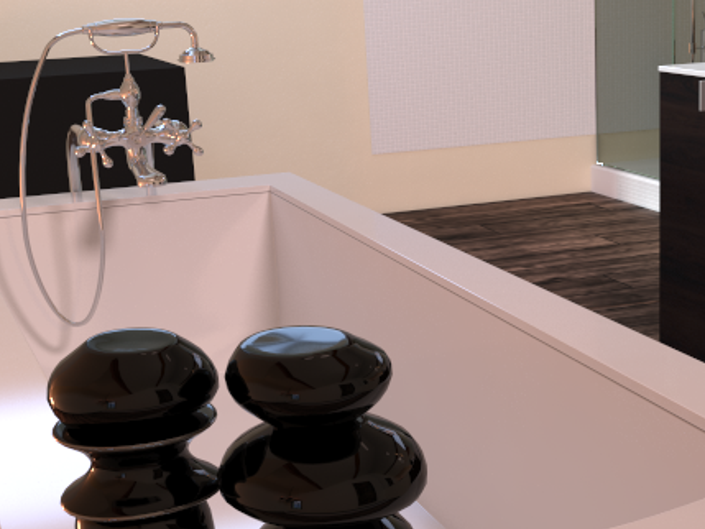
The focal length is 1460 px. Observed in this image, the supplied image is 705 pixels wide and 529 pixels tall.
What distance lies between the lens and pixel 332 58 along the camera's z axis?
607 centimetres

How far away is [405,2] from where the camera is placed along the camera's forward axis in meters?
6.13

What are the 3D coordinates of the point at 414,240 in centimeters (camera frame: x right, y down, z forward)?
(10, -4, 241)

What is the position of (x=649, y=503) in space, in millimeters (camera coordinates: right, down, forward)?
(329, 265, 1592)

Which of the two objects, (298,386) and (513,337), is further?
(513,337)

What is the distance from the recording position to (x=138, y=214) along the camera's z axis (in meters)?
2.97

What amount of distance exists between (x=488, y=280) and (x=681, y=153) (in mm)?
1189

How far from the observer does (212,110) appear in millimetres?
5961

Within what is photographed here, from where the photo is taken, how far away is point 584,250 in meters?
5.35

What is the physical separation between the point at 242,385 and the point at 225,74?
5009 millimetres

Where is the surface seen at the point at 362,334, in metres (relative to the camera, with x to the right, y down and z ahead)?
(0.02, 0.12, 2.54)

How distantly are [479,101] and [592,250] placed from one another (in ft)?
4.00

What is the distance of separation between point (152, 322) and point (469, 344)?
1081mm

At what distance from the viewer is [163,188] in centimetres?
307

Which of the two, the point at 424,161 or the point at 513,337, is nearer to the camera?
the point at 513,337

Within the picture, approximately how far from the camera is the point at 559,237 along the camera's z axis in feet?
18.4

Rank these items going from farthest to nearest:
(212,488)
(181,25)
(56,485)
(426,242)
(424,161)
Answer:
(424,161), (181,25), (426,242), (56,485), (212,488)

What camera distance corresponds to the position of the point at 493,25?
20.6 feet

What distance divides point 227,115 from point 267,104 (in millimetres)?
171

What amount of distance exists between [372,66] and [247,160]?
0.66 metres

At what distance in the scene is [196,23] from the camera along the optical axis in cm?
587

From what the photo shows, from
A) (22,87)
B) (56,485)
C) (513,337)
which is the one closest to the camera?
(56,485)

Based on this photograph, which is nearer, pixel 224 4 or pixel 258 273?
pixel 258 273
